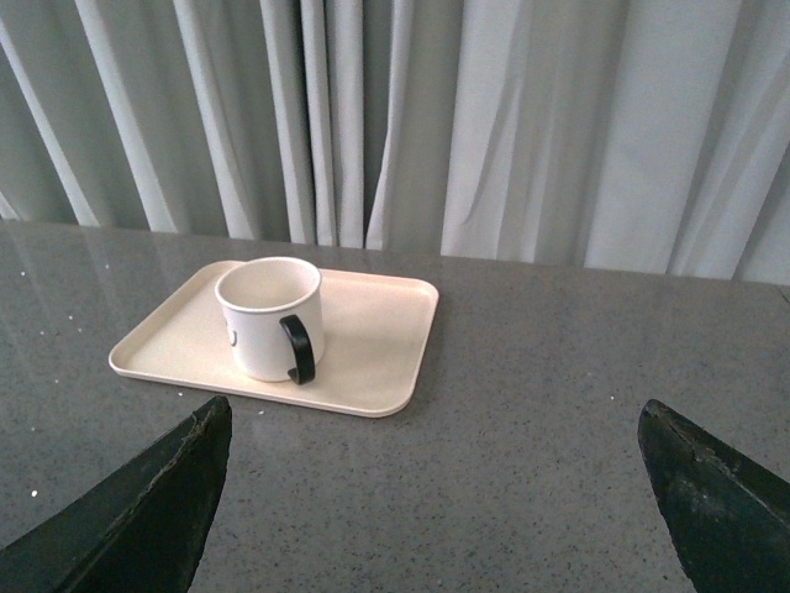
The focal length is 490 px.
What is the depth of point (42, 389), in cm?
45.8
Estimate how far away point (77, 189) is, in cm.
75.0
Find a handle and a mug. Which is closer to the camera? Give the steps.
Handle: at (303, 373), depth ~ 42.6 cm
Mug: at (269, 295), depth ~ 49.4 cm
Comparison: 42.6 < 49.4
Answer: handle
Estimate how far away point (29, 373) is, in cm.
47.6
